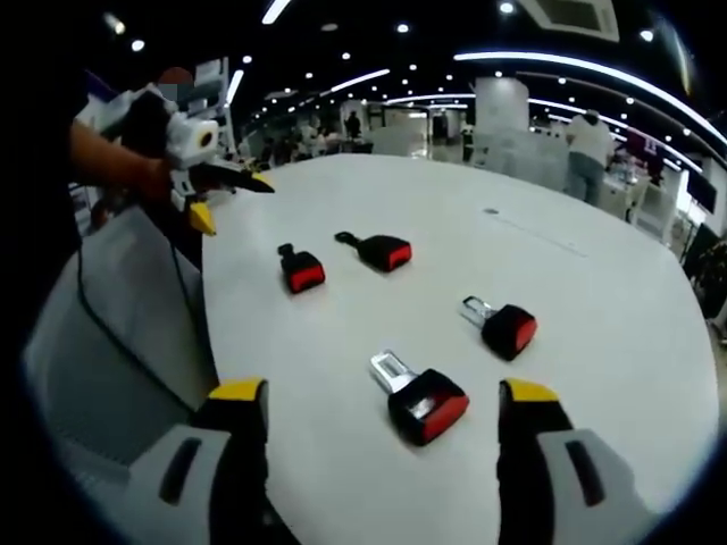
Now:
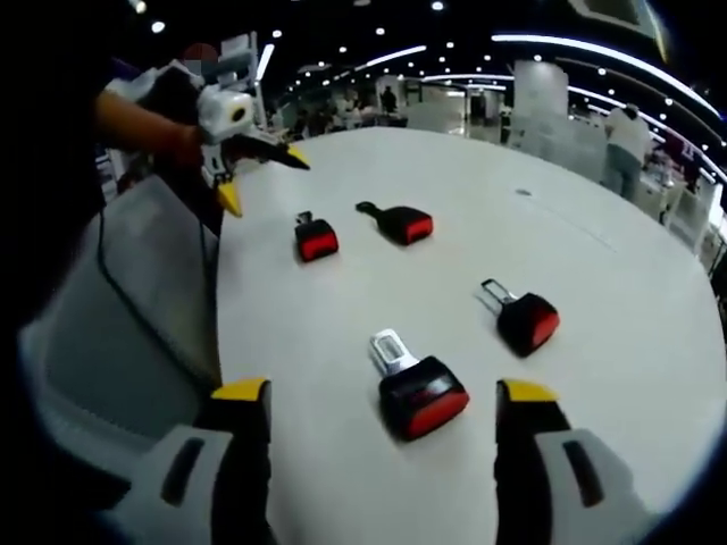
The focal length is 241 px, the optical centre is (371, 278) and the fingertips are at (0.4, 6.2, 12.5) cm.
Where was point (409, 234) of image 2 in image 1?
[391, 261]
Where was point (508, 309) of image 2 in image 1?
[490, 321]
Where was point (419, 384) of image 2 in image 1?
[425, 393]
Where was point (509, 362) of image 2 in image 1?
[497, 367]
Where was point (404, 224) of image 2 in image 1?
[386, 252]
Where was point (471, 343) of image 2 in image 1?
[461, 354]
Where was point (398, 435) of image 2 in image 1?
[410, 441]
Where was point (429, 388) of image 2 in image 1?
[435, 396]
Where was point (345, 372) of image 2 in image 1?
[351, 391]
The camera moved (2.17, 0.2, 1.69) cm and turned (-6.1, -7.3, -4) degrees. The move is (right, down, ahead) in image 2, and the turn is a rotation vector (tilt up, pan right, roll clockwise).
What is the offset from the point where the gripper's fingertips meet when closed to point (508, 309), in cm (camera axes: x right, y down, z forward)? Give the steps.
Same point in image 1: (490, 321)
Lens distortion: too large to triangulate
Depth by eye ≈ 18.0 cm
Right of the camera ≈ 11.6 cm
Down from the camera ≈ 2.7 cm
Offset = (right, down, depth) - fingertips = (11.6, 2.7, 18.0) - (0.4, 6.2, 12.5) = (11.2, -3.5, 5.5) cm
If I closed now, would that point be between the fingertips? no
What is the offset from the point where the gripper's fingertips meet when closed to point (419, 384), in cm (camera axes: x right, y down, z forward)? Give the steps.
Same point in image 1: (425, 393)
Lens distortion: small
Corrected for the turn = (425, 393) rotated by (6.1, 7.3, 4) degrees = (448, 371)
Parallax in x = 448 - 419 = 29 px
Pixels from centre = 448 - 371 = 77 px
Depth = (focal length · move right - pixels from centre · move ahead) / parallax = (241 · 2.17 - 77 · 1.69) / 29 = (522.97 - 130.13) / 29 = 392.84 / 29 = 13.5 cm
Right of the camera ≈ 3.0 cm
Down from the camera ≈ 6.5 cm
Offset = (right, down, depth) - fingertips = (3.0, 6.5, 13.5) - (0.4, 6.2, 12.5) = (2.6, 0.3, 1.0) cm
If I closed now, would that point be between the fingertips? maybe
